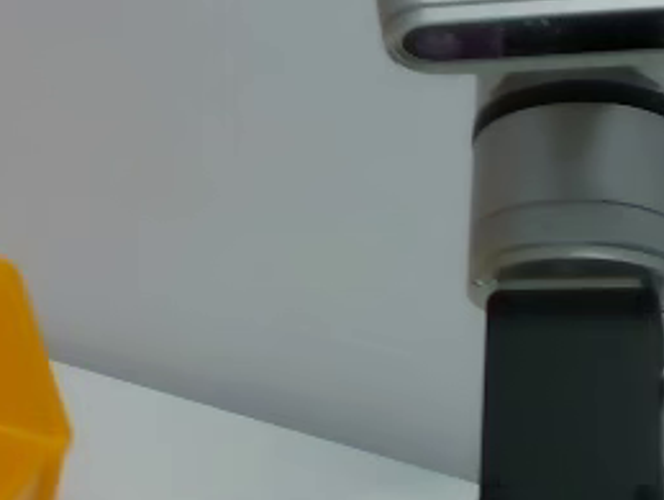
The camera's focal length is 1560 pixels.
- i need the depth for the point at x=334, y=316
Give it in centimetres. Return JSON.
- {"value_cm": 86.3}
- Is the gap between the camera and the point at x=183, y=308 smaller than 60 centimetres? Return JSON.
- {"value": false}
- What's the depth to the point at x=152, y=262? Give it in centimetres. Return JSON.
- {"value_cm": 86.9}
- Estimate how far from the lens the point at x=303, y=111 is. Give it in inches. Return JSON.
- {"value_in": 33.4}
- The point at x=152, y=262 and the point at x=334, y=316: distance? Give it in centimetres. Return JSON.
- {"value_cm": 10.6}
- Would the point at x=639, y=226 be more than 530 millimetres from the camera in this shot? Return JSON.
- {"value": false}
